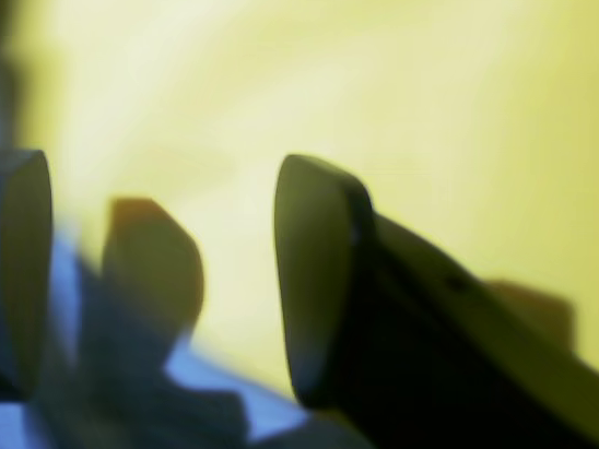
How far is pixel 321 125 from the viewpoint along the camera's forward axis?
0.16m

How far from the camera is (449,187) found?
16.1 centimetres

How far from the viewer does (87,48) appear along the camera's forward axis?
0.15 m

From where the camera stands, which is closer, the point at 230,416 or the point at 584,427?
the point at 584,427

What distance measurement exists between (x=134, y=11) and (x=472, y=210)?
0.329 feet

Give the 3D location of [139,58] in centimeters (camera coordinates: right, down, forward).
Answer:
(-4.3, -4.4, 15.5)

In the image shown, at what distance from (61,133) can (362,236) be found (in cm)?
9.7

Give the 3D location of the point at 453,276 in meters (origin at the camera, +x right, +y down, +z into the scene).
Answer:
(0.019, 0.007, 0.085)

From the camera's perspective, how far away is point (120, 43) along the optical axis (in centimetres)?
15.4

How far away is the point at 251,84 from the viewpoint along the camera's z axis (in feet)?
0.52

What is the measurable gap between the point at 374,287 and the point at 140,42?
0.10 metres

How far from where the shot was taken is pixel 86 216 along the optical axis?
15.0cm

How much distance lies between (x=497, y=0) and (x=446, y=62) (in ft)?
0.07

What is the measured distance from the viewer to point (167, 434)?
14.7cm

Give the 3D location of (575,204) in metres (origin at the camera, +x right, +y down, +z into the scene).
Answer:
(0.064, -0.005, 0.164)

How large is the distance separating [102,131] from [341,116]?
2.44 inches

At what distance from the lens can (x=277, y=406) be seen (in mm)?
151

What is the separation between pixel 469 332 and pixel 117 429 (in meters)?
0.10

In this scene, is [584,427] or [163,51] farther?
[163,51]

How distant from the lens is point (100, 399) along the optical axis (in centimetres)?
14.5
